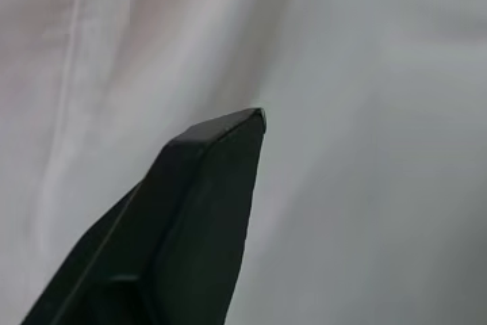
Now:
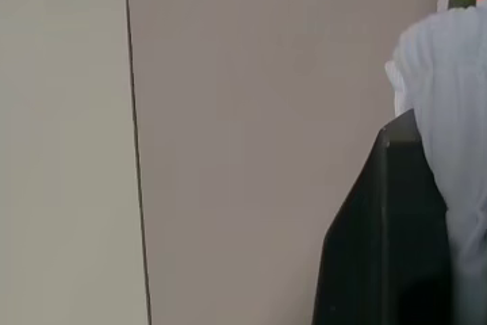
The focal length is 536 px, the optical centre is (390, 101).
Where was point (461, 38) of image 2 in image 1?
moved
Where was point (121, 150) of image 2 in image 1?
out of view
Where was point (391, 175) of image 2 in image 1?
on the gripper
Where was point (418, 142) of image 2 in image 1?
on the gripper
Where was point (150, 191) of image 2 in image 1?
out of view
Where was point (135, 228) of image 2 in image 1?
out of view
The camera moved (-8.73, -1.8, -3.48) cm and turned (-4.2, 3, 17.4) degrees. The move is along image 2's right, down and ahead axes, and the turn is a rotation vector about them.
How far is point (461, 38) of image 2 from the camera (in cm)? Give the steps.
Match in image 1: it moved, so can't triangulate
Depth by eye ~ 7.1 cm
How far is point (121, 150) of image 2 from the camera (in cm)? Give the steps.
Match in image 1: out of view, so can't triangulate
Depth by eye ~ 26.8 cm
